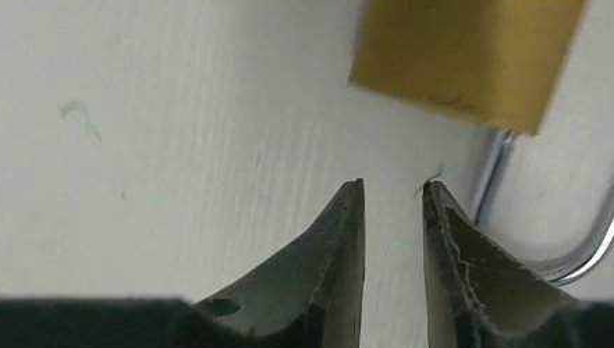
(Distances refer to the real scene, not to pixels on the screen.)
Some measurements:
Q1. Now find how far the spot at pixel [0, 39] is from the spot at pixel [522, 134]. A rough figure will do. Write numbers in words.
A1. nineteen centimetres

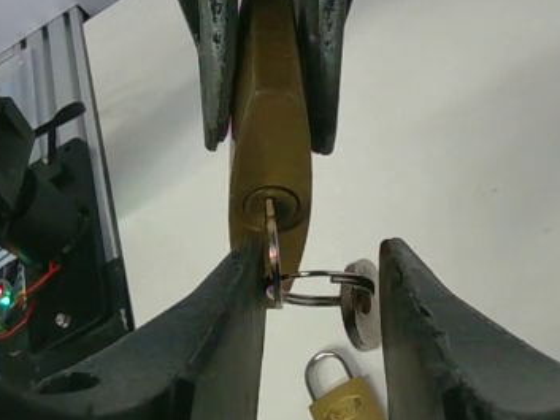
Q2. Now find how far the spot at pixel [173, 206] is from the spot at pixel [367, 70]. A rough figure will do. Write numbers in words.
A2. nineteen centimetres

